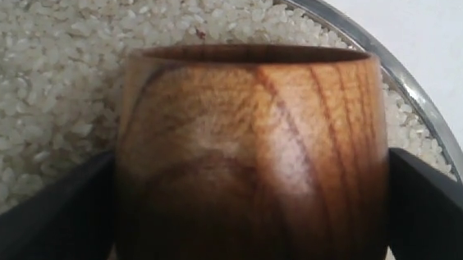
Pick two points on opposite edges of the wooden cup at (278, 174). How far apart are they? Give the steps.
Real size: about 6.5 cm
Endpoints: (116, 174), (388, 174)
Apparent size = 388 - 116 = 272 px
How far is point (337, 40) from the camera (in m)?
0.16
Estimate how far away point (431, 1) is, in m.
0.21
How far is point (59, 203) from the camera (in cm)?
8.4
